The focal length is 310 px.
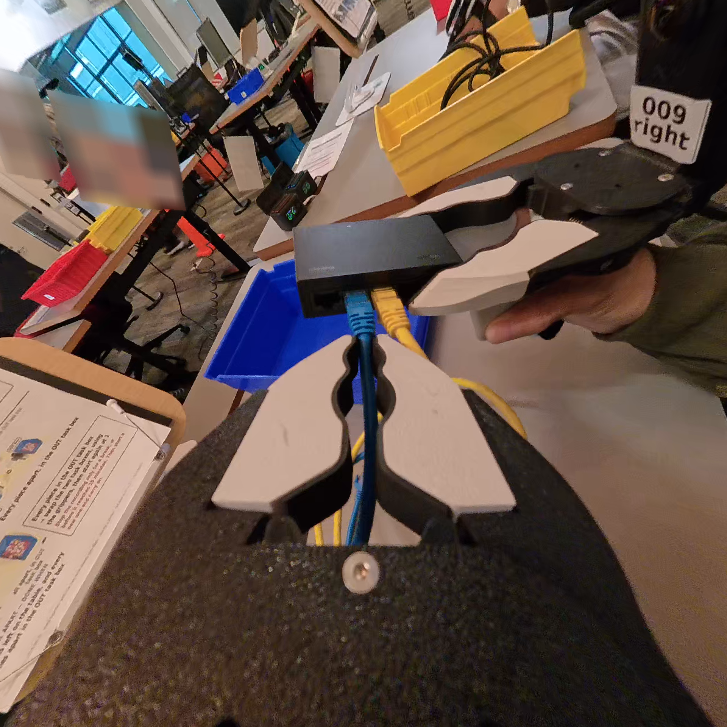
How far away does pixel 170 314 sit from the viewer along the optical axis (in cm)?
288.1

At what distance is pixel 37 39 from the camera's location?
4.560 m

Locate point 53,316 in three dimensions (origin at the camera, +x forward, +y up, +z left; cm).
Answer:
(143.0, 21.9, 145.1)

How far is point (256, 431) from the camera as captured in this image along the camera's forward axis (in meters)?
0.079

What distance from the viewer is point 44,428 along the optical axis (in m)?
0.352

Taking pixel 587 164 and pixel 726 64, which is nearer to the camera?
pixel 726 64

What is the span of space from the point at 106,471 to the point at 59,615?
14.2cm

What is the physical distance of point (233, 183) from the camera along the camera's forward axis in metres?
4.261

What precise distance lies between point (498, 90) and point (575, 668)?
0.610 meters

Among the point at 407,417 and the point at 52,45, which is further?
the point at 52,45

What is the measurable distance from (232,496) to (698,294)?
0.261 metres

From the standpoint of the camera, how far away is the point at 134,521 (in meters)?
0.060

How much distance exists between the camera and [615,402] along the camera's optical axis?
0.271 m

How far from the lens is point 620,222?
0.475ft

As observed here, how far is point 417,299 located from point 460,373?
0.227m

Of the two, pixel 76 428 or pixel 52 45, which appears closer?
pixel 76 428

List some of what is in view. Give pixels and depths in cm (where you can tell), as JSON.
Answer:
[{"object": "yellow ethernet cord", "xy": [393, 315]}, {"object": "blue bin", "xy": [275, 338], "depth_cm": 54.0}, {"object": "blue ethernet cord", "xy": [366, 412]}, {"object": "black switch", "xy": [374, 252], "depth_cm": 15.6}, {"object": "yellow bin", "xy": [471, 118], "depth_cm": 46.7}]

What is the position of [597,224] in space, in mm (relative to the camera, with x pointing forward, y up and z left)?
(147, 67, -113)
